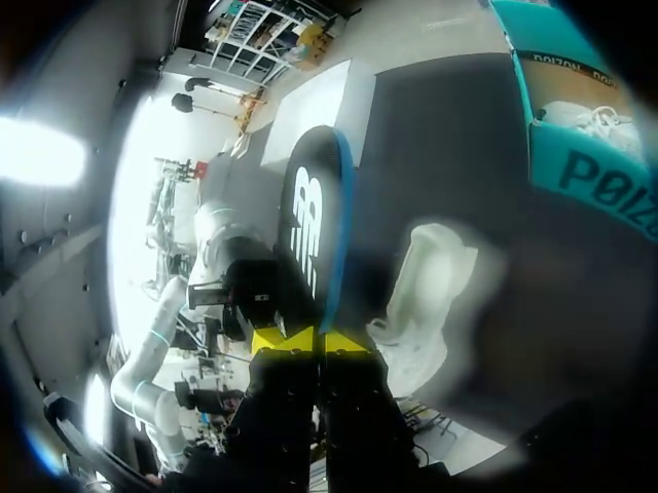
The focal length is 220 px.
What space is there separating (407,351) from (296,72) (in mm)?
4078

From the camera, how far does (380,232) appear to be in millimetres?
418

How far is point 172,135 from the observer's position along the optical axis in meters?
3.101

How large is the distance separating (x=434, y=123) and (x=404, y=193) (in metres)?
0.159

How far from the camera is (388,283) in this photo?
1.290 feet

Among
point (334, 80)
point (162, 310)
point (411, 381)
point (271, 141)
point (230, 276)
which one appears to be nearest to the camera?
point (230, 276)

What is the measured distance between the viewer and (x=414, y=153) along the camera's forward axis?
1.195 feet

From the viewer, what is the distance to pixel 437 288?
0.863 feet

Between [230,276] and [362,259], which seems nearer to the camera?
[230,276]

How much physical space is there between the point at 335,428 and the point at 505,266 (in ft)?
1.038

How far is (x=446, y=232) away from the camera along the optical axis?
23.4 cm

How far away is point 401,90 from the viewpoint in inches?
15.11

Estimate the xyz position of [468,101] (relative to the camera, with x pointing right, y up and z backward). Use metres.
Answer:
(0.271, 0.276, -0.264)

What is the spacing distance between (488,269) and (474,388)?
0.194 m

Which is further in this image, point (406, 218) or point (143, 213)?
point (143, 213)

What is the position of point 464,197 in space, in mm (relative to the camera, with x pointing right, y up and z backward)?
(228, 83, -289)

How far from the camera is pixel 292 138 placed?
0.543 metres
